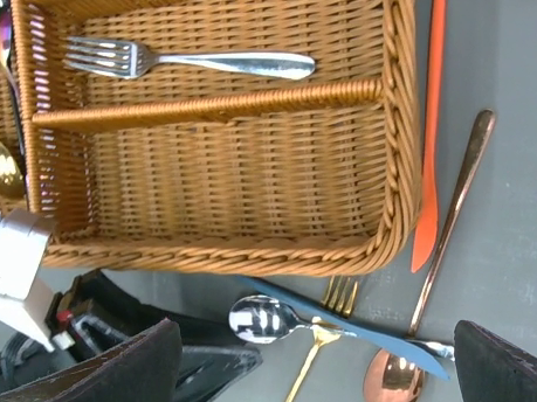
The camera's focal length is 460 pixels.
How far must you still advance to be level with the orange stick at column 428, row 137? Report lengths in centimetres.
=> 17.2 cm.
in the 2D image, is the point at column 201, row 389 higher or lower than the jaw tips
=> Lower.
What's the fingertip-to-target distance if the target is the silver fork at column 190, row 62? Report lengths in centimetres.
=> 26.4 cm.
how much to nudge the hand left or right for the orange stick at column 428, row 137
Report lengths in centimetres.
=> Right by 6.8 cm.
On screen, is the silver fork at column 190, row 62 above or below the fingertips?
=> Above.
